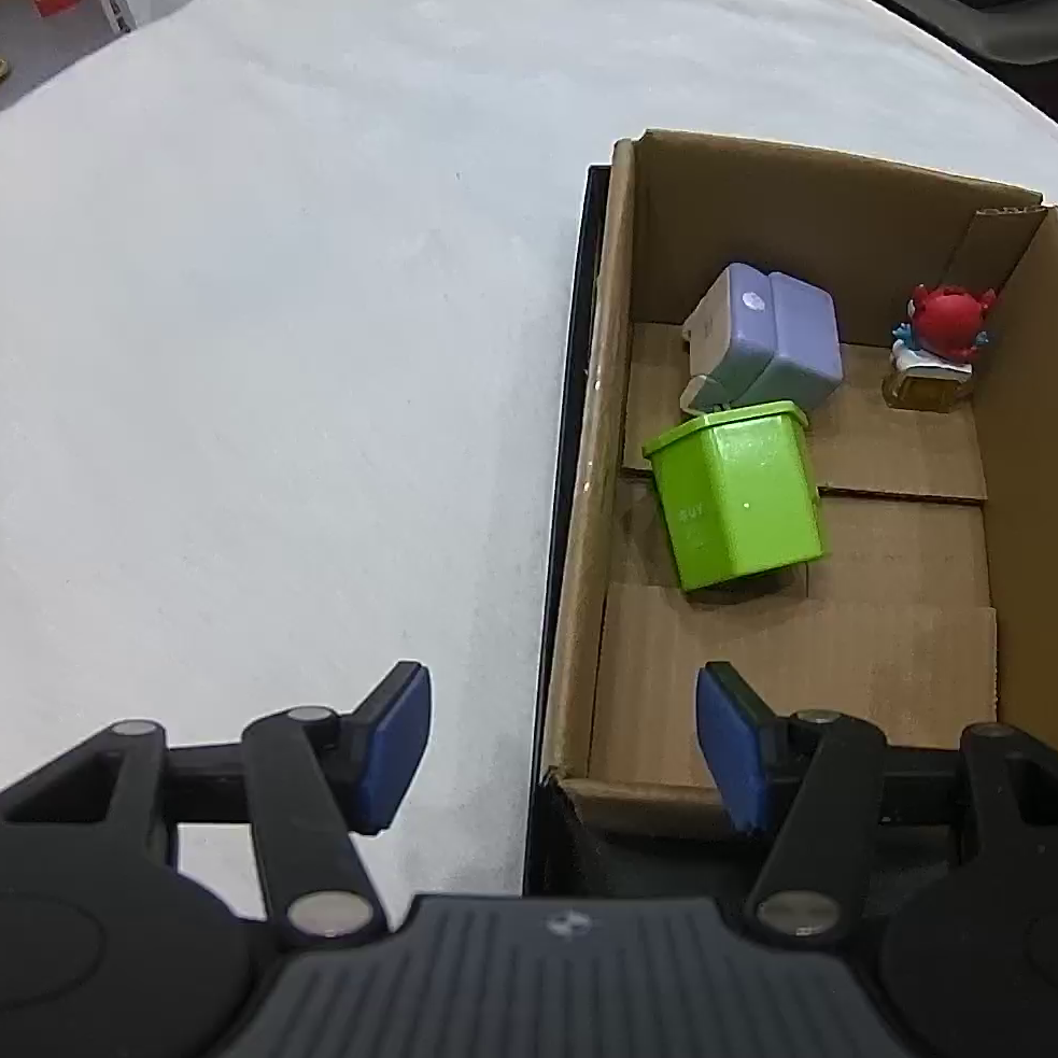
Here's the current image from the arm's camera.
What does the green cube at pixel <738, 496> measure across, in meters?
0.044 m
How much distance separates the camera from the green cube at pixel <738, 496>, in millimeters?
About 220 mm from the camera.
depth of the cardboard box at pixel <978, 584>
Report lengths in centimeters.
The cardboard box at pixel <978, 584> sits about 24.9 cm away.
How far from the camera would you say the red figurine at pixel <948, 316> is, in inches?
Its depth is about 9.5 in.
